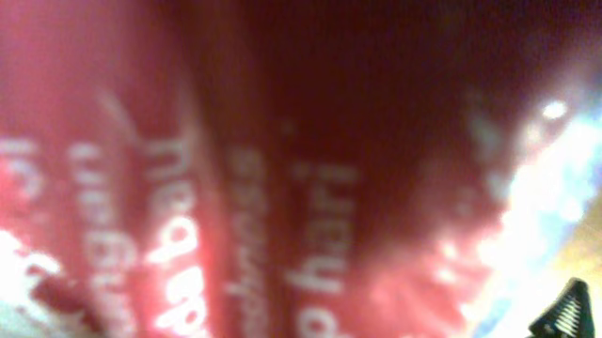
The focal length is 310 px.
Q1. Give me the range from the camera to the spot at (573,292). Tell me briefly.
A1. Roughly 33.1 centimeters from the viewpoint.

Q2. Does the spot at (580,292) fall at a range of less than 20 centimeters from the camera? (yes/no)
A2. No.

